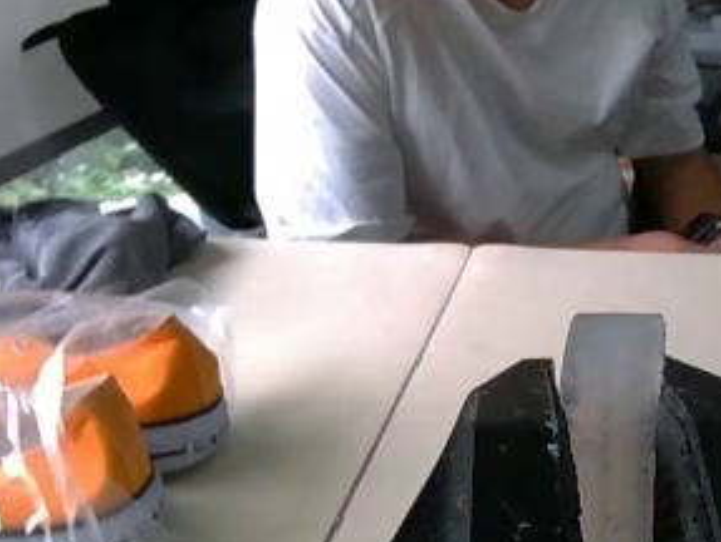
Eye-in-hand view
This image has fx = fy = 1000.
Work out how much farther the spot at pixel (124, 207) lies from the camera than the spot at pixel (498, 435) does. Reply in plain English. Close to 67.2 cm.
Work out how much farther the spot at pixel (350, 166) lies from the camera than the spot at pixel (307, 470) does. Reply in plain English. Close to 42.6 cm.
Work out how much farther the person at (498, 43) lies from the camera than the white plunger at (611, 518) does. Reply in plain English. Close to 81.8 cm.
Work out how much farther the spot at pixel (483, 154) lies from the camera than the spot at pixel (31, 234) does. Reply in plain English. Close to 23.0 cm.
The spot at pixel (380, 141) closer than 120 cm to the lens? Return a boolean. True
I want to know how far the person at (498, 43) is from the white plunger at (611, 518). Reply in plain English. The distance is about 85.7 cm.
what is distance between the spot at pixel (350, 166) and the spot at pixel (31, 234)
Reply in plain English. Around 31.8 cm, point to point.
